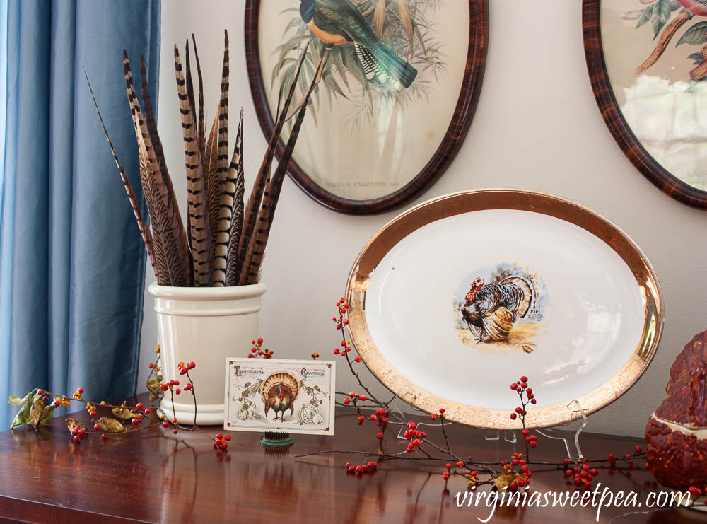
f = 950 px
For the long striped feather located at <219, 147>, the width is 0.03 m.
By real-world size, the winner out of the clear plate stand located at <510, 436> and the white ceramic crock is the clear plate stand.
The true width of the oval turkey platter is 0.40 m.
